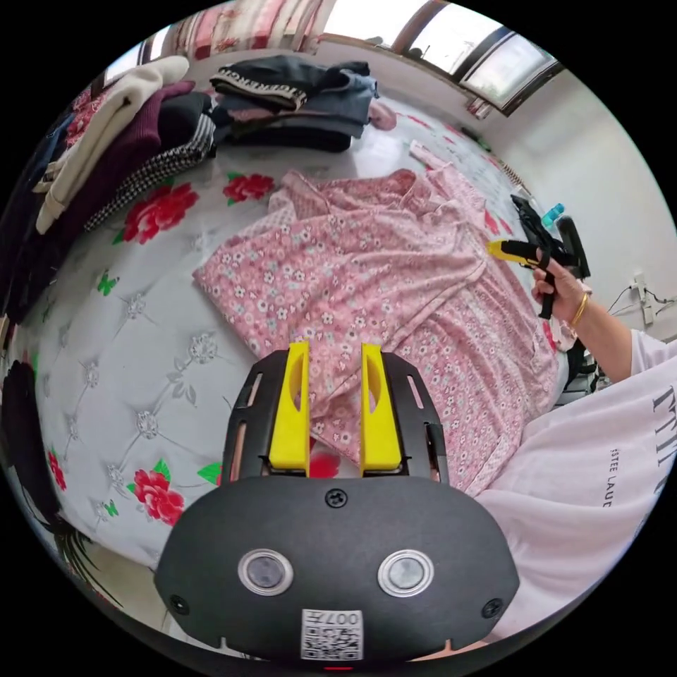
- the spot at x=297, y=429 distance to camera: 0.071 metres
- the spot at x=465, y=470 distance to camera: 0.230 metres
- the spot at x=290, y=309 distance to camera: 0.193 metres
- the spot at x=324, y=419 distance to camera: 0.195 metres
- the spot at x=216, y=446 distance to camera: 0.171 metres
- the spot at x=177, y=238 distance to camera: 0.196 metres
